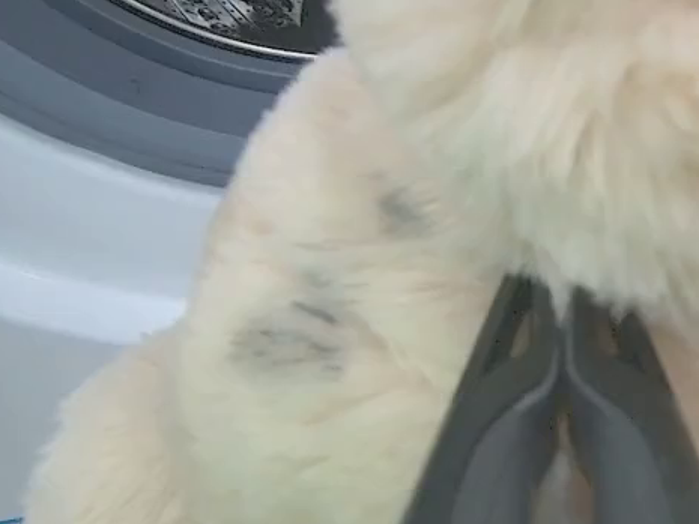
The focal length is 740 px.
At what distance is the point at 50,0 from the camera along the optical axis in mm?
337

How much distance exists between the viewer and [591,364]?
3.15 inches

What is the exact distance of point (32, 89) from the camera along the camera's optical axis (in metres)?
0.289

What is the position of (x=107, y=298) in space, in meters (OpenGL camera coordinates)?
(-0.098, -0.015, -0.354)

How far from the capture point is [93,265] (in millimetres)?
349

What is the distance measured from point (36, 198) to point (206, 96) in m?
0.073

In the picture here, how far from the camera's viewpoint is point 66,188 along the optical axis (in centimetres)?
32.3

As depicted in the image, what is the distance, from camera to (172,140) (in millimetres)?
304

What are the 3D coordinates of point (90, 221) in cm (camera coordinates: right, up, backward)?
(-9.9, 1.7, -33.4)

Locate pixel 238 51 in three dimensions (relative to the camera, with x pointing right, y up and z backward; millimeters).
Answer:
(-50, 99, -369)

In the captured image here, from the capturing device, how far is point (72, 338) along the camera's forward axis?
353 millimetres

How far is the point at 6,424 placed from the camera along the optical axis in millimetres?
401

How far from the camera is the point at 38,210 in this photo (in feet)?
1.086
